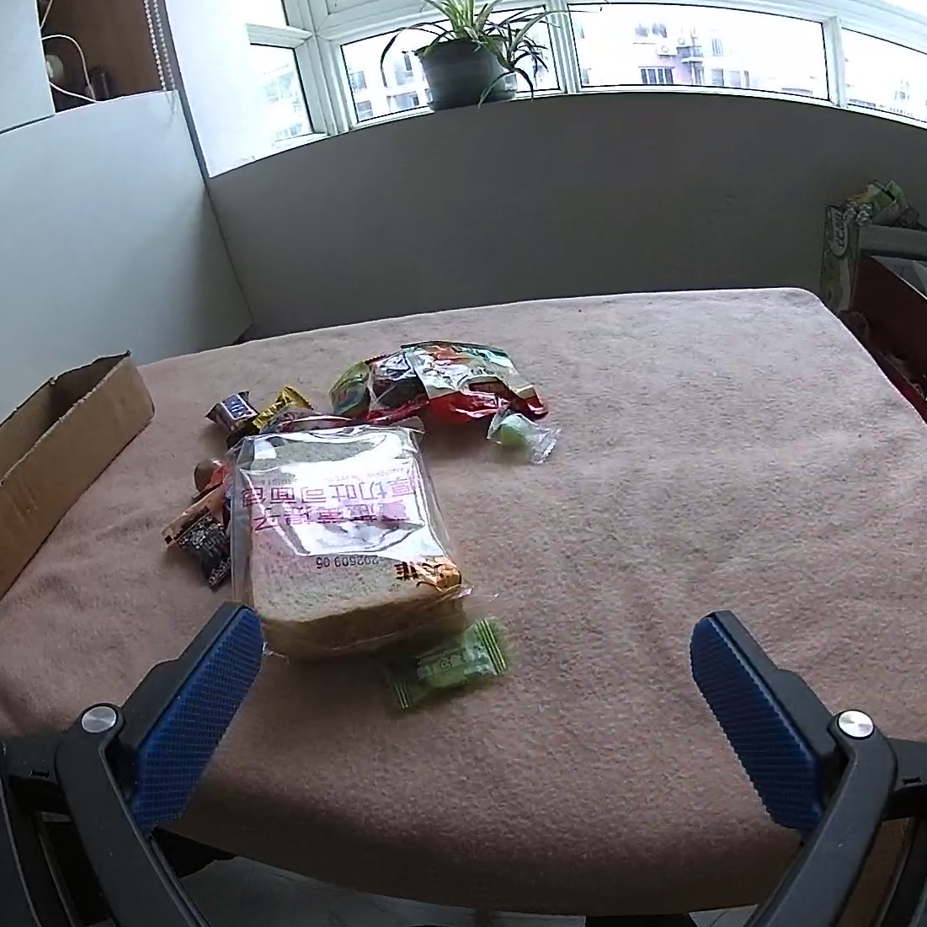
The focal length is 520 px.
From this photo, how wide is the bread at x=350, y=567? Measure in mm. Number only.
75
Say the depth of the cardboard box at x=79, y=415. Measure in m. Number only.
0.323
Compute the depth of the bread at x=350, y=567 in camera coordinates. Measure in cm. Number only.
18.0
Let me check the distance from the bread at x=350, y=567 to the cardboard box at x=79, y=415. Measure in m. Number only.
0.311
